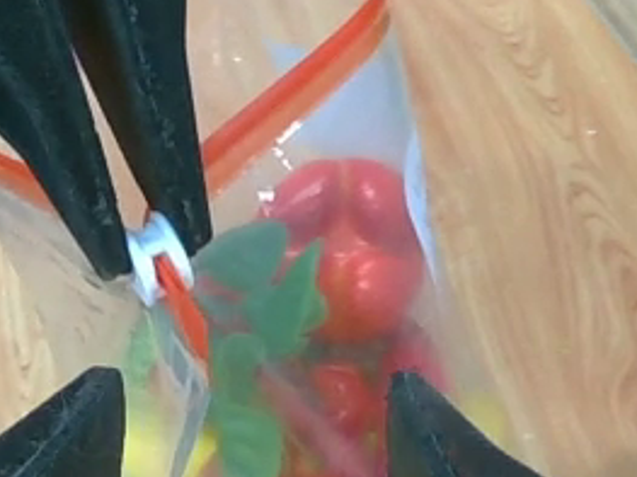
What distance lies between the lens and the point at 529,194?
50.1 centimetres

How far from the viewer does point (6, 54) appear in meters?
0.134

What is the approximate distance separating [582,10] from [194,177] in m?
0.479

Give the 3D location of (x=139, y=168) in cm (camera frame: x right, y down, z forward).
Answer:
(-3.2, -1.2, 16.6)

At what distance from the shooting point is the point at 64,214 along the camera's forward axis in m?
0.165

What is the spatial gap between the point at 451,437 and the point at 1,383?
1.148 ft

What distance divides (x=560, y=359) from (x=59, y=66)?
0.352m

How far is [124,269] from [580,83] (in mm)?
436

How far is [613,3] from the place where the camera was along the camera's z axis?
1.855 feet

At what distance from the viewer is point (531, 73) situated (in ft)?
1.809

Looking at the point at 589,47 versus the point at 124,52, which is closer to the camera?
the point at 124,52

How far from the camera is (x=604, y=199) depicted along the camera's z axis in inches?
19.75

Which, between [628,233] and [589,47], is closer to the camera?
[628,233]

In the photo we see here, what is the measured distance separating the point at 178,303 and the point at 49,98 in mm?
45

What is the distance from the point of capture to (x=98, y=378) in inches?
5.36

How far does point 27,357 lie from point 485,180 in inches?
9.84

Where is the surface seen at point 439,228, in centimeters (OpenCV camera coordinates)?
(6.2, -0.5, 48.4)

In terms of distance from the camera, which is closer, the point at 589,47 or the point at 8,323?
the point at 8,323

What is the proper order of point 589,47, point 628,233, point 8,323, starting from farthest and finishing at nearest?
point 589,47 > point 628,233 > point 8,323

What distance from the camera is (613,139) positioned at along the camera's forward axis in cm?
52.7

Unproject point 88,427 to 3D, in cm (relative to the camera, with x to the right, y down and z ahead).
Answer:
(-3.0, 2.5, 12.1)

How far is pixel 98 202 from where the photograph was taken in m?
0.157

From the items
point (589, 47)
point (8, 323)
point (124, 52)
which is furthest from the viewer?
point (589, 47)
